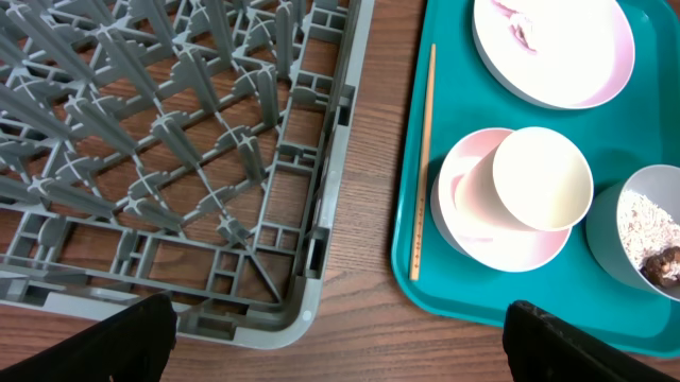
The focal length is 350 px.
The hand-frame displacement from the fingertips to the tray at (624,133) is 30.9 centimetres right, 3.4 centimetres down and 29.3 centimetres forward.
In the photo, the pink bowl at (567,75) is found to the right of the gripper.
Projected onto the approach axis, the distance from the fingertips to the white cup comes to 14.4 centimetres.
